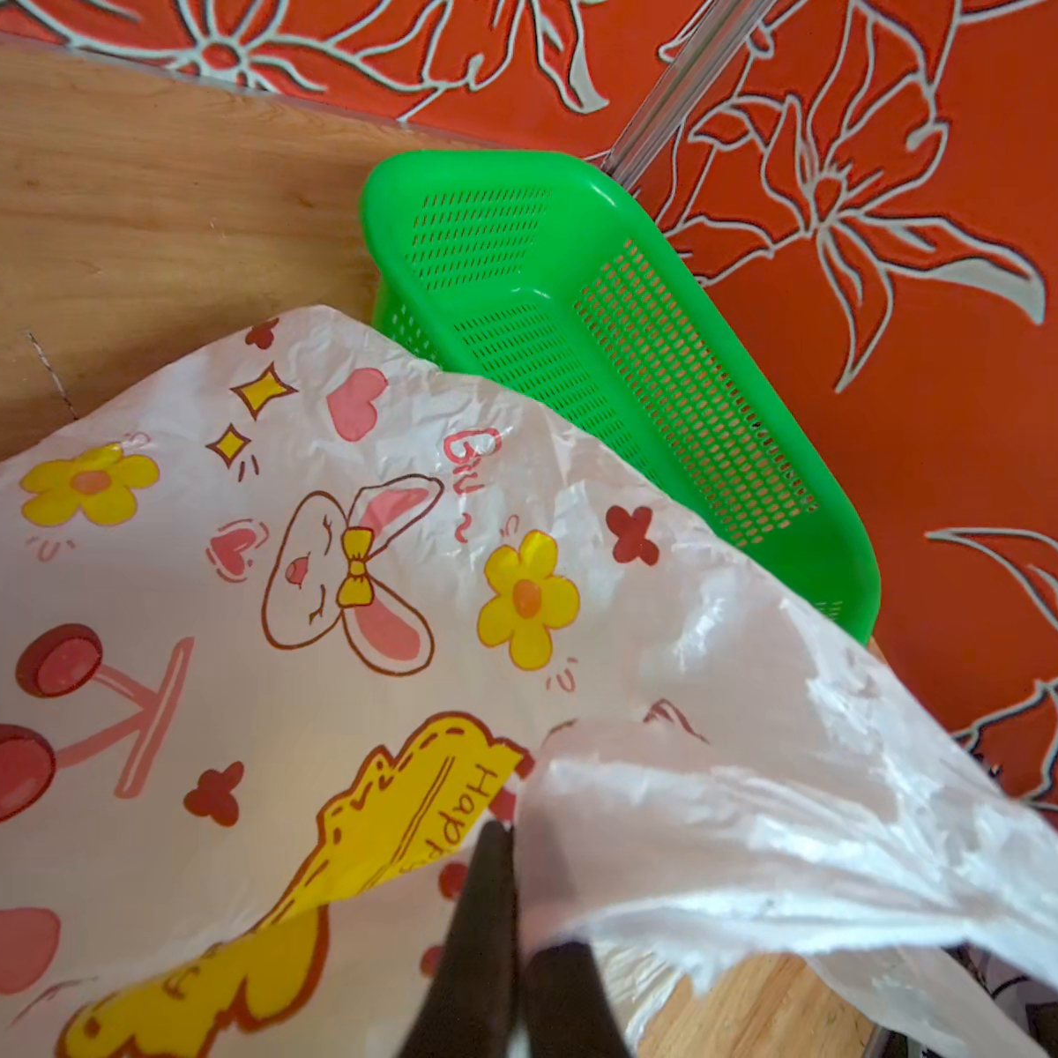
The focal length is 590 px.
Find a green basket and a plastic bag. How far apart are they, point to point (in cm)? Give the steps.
Green basket: at (542, 292), depth ≈ 49.6 cm
Plastic bag: at (90, 762), depth ≈ 20.3 cm
Difference in the image plane ≈ 30.3 cm
Depth difference = 49.6 - 20.3 = 29.3 cm
Straight-line distance = sqrt(difference in the image plane^2 + depth difference^2) = sqrt(30.3^2 + 29.3^2) = 42.1 cm
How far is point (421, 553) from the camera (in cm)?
24.4
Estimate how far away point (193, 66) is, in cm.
41.0
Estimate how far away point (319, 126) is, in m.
0.444
